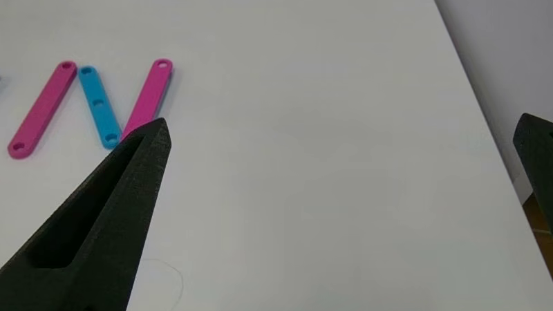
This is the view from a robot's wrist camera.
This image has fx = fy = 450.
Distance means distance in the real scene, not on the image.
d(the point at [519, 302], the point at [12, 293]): 348 millimeters
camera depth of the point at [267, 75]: 490 millimeters
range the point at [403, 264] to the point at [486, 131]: 202 millimeters
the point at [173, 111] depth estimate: 439 millimeters
